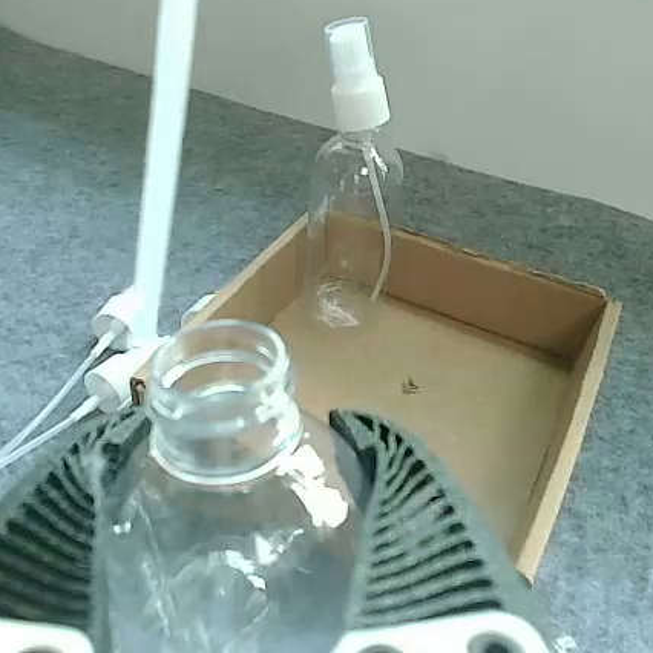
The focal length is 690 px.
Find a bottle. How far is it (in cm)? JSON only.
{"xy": [356, 177], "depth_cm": 30.0}
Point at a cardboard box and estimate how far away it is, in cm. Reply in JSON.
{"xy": [482, 353], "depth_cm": 33.4}
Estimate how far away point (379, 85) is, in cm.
28.0
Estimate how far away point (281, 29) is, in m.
0.507
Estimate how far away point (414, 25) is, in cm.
45.1
